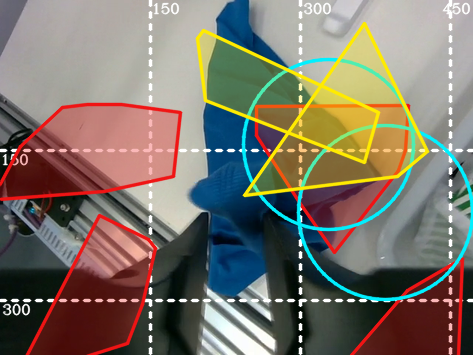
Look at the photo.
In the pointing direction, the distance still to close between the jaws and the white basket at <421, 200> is 5.6 centimetres.
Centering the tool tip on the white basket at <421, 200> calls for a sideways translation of 15.1 centimetres right.
